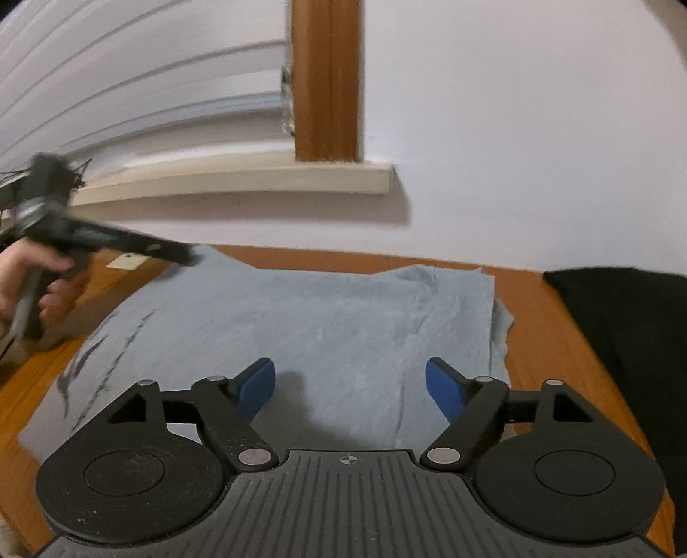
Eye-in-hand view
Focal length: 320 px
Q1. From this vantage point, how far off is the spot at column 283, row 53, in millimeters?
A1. 321 mm

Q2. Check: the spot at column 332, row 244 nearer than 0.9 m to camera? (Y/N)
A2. Y

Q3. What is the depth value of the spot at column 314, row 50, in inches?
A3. 10.7 in

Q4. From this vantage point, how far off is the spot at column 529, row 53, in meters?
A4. 0.267 m

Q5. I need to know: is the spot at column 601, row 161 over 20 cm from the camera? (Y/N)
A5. Y

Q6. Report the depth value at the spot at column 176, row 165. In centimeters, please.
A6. 36.9 cm

